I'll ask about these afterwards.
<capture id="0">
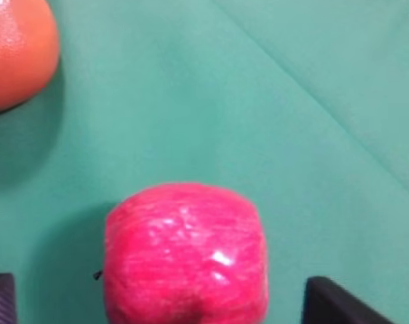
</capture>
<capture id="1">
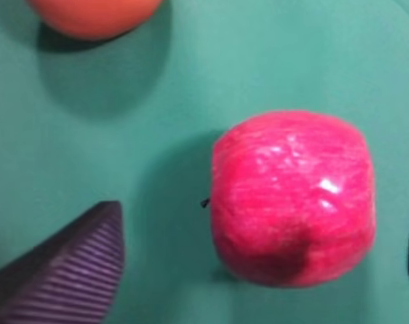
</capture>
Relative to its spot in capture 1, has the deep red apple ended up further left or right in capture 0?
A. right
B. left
B.

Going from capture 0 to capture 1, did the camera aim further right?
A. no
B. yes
A.

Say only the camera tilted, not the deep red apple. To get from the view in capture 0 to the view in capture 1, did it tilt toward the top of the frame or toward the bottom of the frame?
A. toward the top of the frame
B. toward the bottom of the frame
B.

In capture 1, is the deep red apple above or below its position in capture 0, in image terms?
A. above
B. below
A.

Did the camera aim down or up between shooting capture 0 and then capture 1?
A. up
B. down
B.

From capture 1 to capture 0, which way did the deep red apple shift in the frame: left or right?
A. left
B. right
A.

